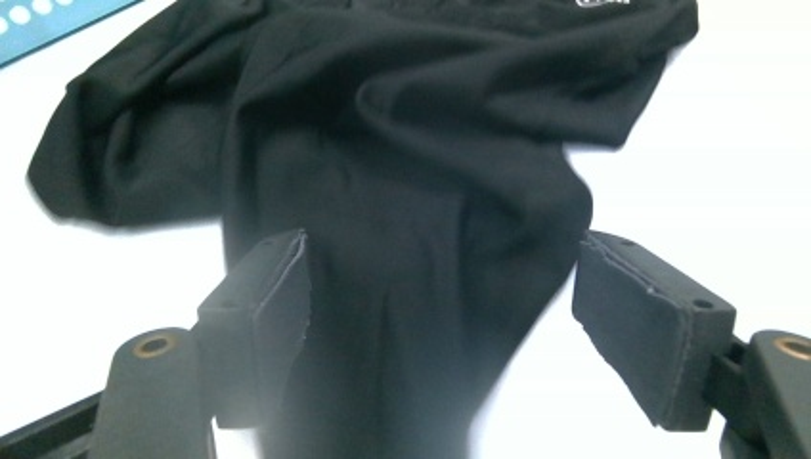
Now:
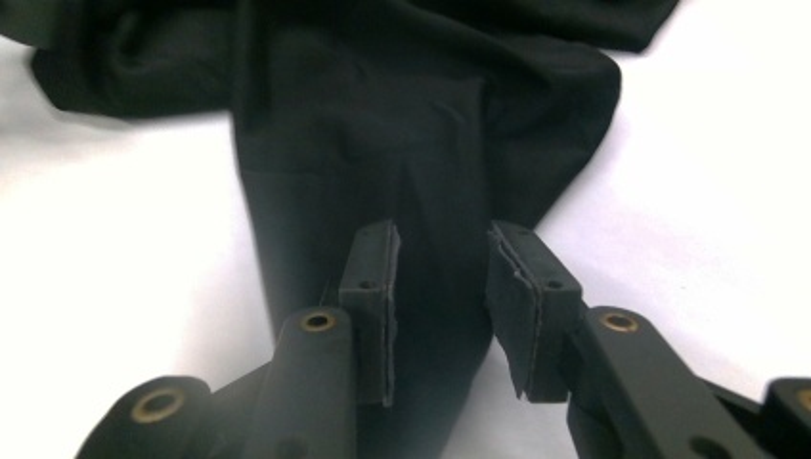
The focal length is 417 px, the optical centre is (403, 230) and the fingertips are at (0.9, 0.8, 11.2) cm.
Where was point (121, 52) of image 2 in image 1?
[116, 161]
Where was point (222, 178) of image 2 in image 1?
[210, 277]
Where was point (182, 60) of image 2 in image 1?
[173, 166]
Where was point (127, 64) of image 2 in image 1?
[122, 172]
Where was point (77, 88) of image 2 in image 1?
[72, 196]
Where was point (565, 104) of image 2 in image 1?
[539, 226]
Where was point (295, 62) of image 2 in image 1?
[283, 170]
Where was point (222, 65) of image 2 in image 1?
[213, 179]
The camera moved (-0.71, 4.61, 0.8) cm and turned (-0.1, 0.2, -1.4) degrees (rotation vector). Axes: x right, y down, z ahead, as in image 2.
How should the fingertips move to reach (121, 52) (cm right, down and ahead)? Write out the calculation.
In image 1: (116, 161)
Lens distortion: small
Without the rotation = (116, 161) rotated by (0.1, -0.2, 1.4) degrees = (116, 153)
Parallax in y = 153 - 52 = 101 px
Pixels from centre = 153 - 230 = -77 px
Depth = (focal length · move down - pixels from centre · move ahead) / parallax = (417 · 4.61 - (-77) · 0.8) / 101 = (1922.37 - (-61.6)) / 101 = 1983.97 / 101 = 19.6 cm
Right of the camera ≈ -13.4 cm
Down from the camera ≈ -8.5 cm
From the fingertips = (right, down, depth) - fingertips = (-13.4, -8.5, 19.6) - (0.9, 0.8, 11.2) = (-14.3, -9.3, 8.4) cm
Between the fingers? no
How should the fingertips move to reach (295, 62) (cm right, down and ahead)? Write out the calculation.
In image 1: (283, 170)
Lens distortion: small
Without the rotation = (283, 170) rotated by (0.1, -0.2, 1.4) degrees = (283, 166)
Parallax in y = 166 - 62 = 104 px
Pixels from centre = 166 - 230 = -64 px
Depth = (focal length · move down - pixels from centre · move ahead) / parallax = (417 · 4.61 - (-64) · 0.8) / 104 = (1922.37 - (-51.2)) / 104 = 1973.57 / 104 = 19.0 cm
Right of the camera = (x - centre x) · depth / focal length = (295 - 403) · 19.0 / 417 = -4.9 cm
Down from the camera = (y - centre y) · depth / focal length = (62 - 230) · 19.0 / 417 = -7.7 cm
From the fingertips = (right, down, depth) - fingertips = (-4.9, -7.7, 19.0) - (0.9, 0.8, 11.2) = (-5.8, -8.5, 7.8) cm
Between the fingers? no
